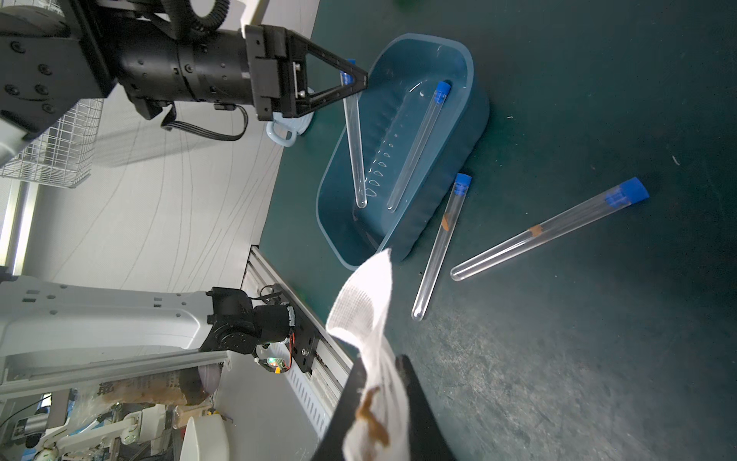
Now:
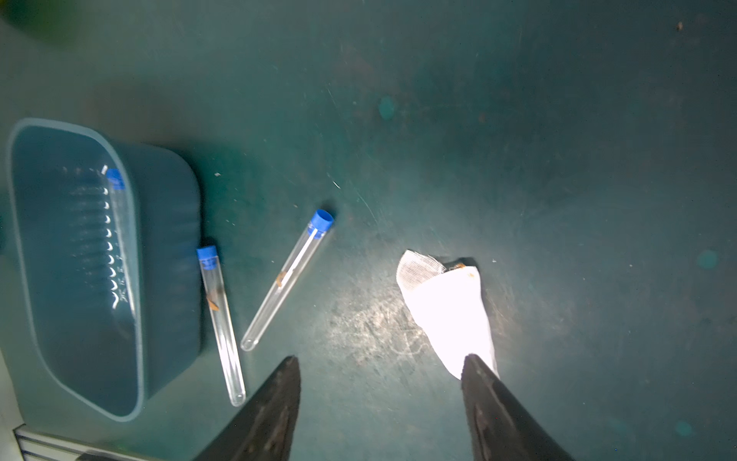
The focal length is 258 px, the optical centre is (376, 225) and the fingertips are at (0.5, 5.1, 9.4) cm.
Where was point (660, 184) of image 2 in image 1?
out of view
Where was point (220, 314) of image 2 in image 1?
[445, 236]
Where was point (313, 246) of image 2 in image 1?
[602, 214]
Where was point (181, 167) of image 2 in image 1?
[489, 99]
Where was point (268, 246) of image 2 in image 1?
[531, 197]
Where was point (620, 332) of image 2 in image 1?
out of view
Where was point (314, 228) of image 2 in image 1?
[623, 194]
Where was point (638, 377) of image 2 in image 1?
out of view
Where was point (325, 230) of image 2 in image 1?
[632, 202]
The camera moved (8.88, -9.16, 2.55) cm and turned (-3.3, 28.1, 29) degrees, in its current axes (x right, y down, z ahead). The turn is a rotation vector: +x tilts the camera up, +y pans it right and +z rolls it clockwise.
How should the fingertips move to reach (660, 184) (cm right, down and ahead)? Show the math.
In image 1: out of view, so can't triangulate
Depth by eye ≈ 14.8 cm
Right of the camera ≈ 16.3 cm
Down from the camera ≈ -2.2 cm
From the fingertips = (right, down, depth) − fingertips = (16.3, -2.2, 14.8) − (0.5, 5.1, 9.4) = (15.8, -7.3, 5.4) cm
If I closed now, would that point be between the fingertips? no
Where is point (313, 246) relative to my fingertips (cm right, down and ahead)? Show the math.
In image 1: (602, 214)
Lens distortion: small
With the camera's turn undone = (602, 214) rotated by (3.3, -28.1, -29) degrees = (414, 145)
Disparity in x = 414 − 313 = 101 px
Pixels from centre = 414 − 376 = 38 px
Depth = (focal length × move right − pixels from centre × move ahead) ÷ disparity = (258 × 8.88 − 38 × 2.55) ÷ 101 = (2291.04 − 96.9) ÷ 101 = 2194.14 ÷ 101 = 21.7 cm
Right of the camera = (x − centre x) × depth ÷ focal length = (313 − 376) × 21.7 ÷ 258 = -5.3 cm
Down from the camera = (y − centre y) × depth ÷ focal length = (246 − 225) × 21.7 ÷ 258 = 1.8 cm
From the fingertips = (right, down, depth) − fingertips = (-5.3, 1.8, 21.7) − (0.5, 5.1, 9.4) = (-5.8, -3.3, 12.3) cm
If I closed now, would that point be between the fingertips? no
